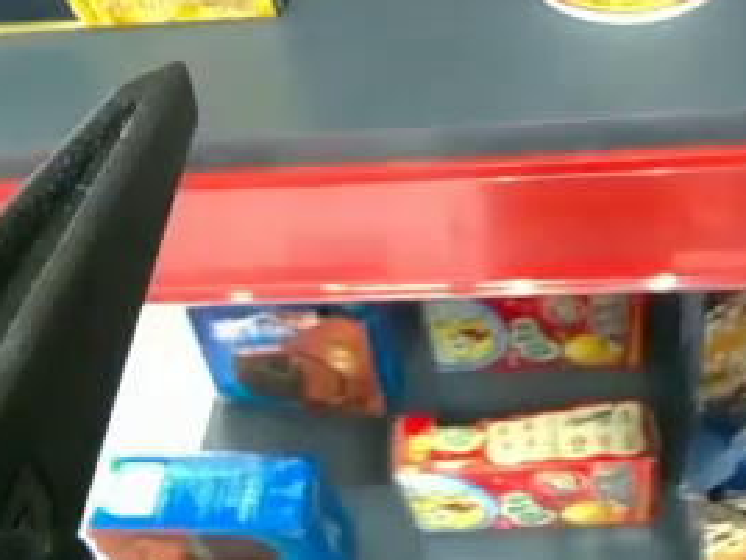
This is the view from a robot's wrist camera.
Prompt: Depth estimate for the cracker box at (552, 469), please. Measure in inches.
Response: 20.1

